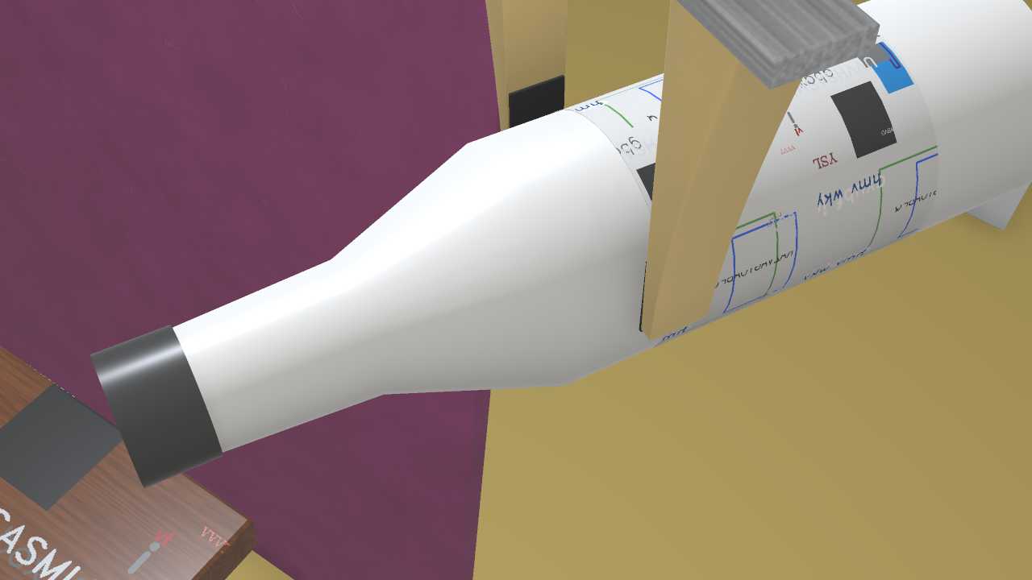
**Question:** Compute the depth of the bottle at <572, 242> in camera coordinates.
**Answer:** roughly 10 inches

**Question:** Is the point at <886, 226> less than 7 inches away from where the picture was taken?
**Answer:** no

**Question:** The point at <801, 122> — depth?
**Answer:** roughly 11 inches

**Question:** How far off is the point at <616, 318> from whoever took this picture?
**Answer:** roughly 10 inches

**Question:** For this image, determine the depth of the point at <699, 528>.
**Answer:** roughly 54 inches

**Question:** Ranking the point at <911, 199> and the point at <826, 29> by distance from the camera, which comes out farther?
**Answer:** the point at <911, 199>

